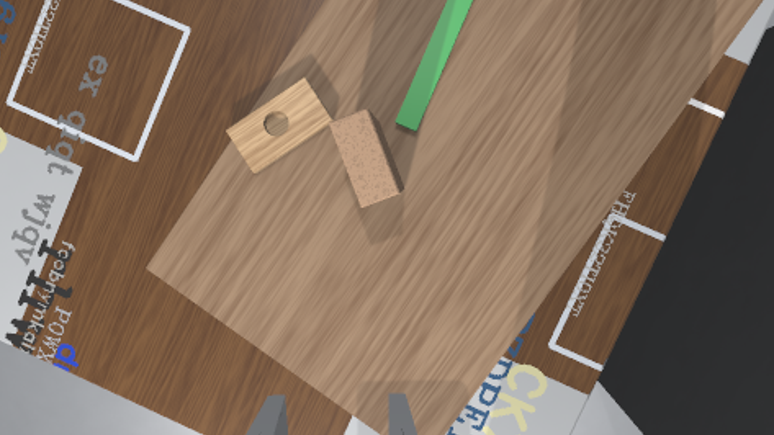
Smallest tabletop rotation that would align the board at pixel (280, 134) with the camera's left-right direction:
33°
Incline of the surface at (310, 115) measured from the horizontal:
0°
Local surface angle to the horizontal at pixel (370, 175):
0°
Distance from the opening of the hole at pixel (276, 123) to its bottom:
0.7 cm
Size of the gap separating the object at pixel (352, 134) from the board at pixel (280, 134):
1.3 cm
